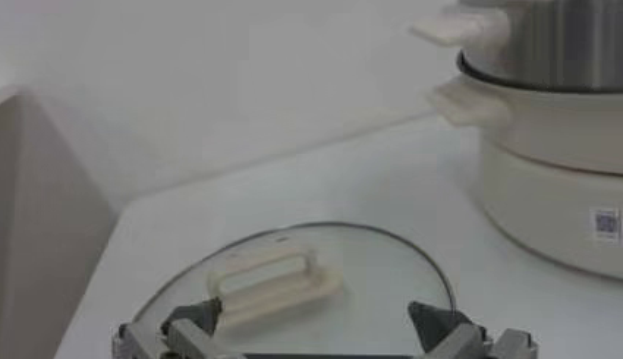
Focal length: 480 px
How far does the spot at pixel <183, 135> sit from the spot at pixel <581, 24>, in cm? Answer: about 52.3 centimetres
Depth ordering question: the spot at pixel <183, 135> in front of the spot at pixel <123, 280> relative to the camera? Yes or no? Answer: no
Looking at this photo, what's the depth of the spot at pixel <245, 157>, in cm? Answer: about 70.4 centimetres
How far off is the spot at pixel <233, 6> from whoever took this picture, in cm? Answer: about 62.0 centimetres
